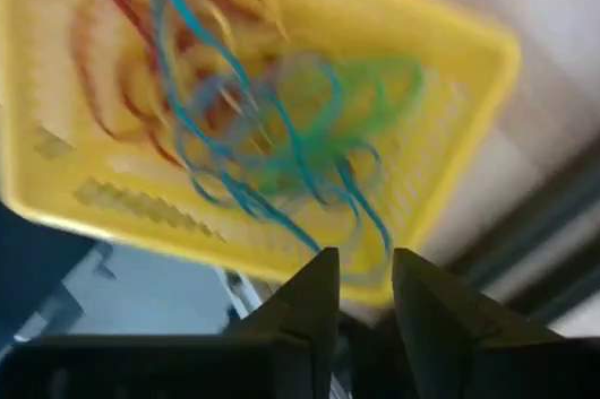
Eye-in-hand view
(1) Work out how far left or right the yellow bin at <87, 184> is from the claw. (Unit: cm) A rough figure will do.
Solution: left by 11 centimeters
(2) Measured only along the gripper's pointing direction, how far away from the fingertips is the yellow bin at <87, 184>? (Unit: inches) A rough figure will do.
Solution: 2 inches
